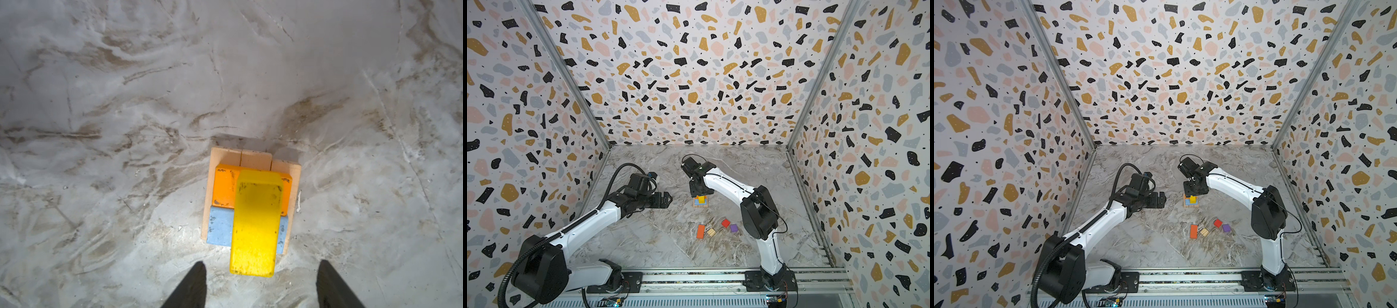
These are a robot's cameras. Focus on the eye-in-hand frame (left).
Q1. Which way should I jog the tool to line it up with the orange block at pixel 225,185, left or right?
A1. Left.

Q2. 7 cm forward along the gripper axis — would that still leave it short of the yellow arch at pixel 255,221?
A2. No.

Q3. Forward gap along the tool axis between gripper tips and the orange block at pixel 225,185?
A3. 6.4 cm.

